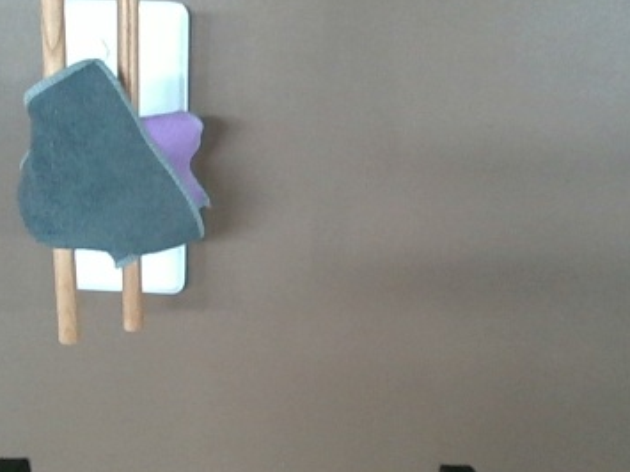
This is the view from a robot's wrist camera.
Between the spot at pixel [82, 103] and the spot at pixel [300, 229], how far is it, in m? 0.223 metres
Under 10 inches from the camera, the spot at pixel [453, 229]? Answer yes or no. No
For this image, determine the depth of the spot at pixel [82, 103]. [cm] 42.7 centimetres
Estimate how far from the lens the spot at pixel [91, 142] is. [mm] 432 millimetres
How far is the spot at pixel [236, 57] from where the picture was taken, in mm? 553 millimetres
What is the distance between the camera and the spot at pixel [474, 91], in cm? 56.6 centimetres
